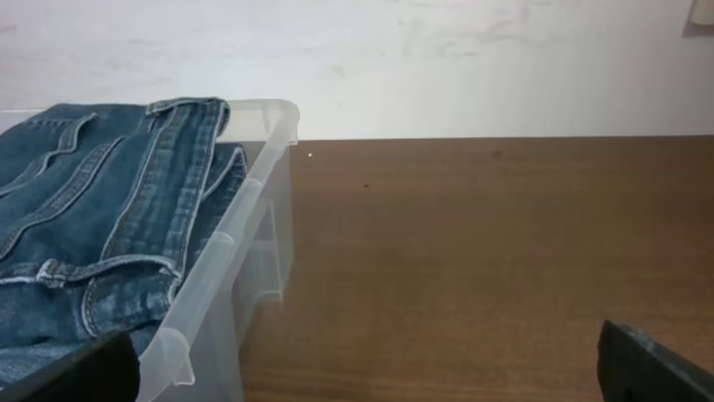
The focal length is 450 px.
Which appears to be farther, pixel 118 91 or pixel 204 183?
pixel 118 91

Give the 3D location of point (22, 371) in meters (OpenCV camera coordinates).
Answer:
(-0.140, 0.071, 0.183)

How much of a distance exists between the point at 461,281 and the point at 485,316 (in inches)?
1.58

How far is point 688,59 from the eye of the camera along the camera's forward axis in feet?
1.751

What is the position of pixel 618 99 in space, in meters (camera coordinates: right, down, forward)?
(0.333, -0.129, 0.566)

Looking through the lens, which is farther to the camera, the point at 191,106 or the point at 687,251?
the point at 687,251

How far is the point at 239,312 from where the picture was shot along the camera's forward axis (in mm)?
320

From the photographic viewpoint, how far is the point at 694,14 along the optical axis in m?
0.503

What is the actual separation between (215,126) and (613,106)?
506 millimetres

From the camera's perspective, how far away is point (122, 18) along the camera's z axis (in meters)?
0.561

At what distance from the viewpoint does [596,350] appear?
0.088 m

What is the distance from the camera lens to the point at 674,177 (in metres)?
0.494

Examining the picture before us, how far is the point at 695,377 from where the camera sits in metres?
0.067

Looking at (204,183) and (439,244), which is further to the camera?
(439,244)

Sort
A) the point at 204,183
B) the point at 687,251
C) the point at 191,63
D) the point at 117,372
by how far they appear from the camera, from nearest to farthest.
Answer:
the point at 117,372, the point at 204,183, the point at 687,251, the point at 191,63

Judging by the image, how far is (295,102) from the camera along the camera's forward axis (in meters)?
0.603

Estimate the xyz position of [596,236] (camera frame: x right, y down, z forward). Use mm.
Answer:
(219, 32, 410)

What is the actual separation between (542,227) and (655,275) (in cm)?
9.8

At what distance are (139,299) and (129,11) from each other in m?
0.504

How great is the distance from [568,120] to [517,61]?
109mm

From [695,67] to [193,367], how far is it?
2.093ft

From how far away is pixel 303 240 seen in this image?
42.6 centimetres

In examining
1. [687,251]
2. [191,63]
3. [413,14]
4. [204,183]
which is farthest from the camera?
[191,63]
